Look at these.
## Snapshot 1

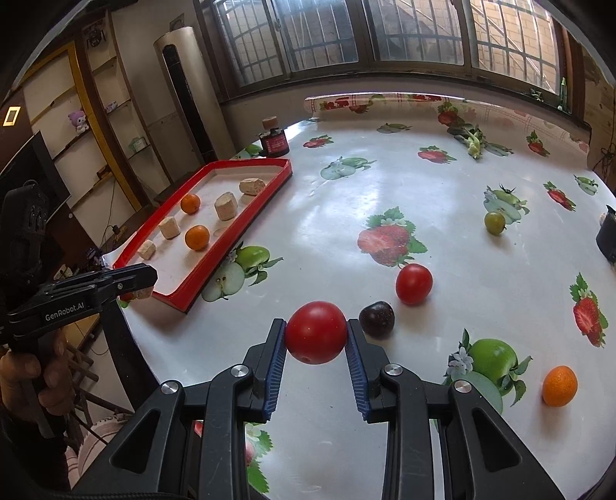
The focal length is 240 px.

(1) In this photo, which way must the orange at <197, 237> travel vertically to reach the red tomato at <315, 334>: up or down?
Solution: down
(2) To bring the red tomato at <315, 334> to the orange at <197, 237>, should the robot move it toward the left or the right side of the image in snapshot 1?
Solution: left
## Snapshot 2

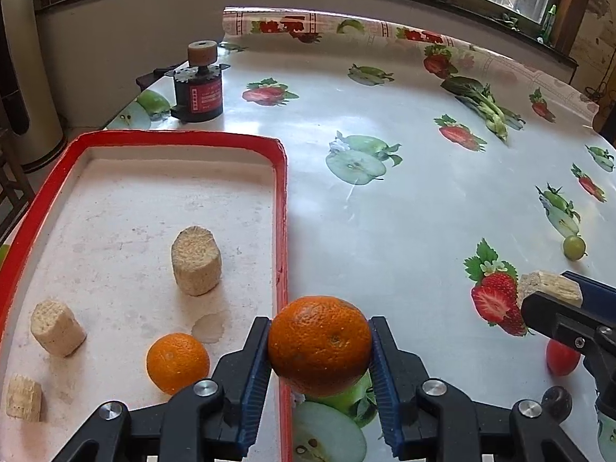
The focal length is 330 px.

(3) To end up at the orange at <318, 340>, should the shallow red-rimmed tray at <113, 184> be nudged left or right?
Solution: right
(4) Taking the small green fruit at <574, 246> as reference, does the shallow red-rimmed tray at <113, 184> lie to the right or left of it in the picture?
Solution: left
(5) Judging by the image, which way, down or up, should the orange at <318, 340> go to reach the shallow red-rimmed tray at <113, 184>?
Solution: up
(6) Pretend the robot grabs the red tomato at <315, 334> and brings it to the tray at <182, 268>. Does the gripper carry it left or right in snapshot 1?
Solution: left
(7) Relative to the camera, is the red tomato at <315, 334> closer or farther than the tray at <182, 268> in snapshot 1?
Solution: closer
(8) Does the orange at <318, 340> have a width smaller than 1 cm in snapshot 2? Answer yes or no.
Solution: no
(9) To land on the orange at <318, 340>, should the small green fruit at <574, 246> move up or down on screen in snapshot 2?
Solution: down
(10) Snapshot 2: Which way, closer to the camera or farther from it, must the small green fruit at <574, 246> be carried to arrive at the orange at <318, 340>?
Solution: closer
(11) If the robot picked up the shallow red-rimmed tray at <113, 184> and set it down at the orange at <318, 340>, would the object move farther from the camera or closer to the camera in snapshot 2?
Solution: closer
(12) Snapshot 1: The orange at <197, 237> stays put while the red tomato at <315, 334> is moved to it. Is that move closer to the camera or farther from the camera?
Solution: farther
